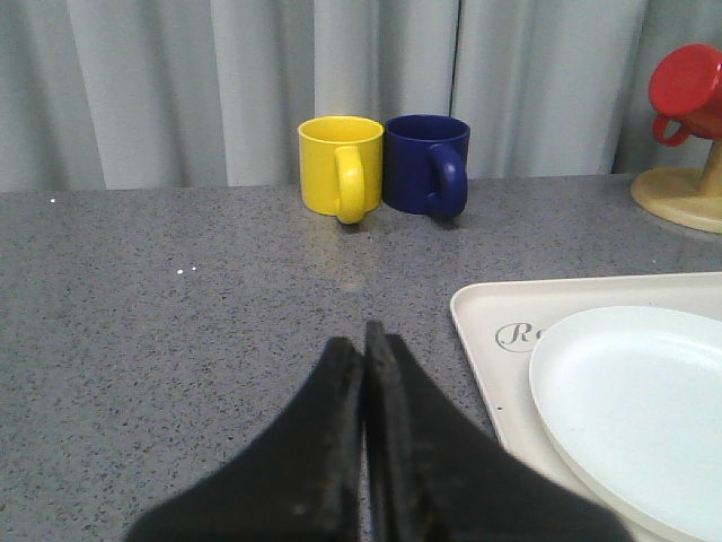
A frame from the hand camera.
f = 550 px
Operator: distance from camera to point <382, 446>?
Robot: about 9.3cm
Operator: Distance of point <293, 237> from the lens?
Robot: about 53.7cm
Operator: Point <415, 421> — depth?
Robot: about 8.2cm
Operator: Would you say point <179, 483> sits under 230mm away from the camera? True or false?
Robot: false
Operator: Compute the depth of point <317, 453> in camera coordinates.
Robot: about 7.3cm
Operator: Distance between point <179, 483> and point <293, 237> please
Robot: about 27.7cm
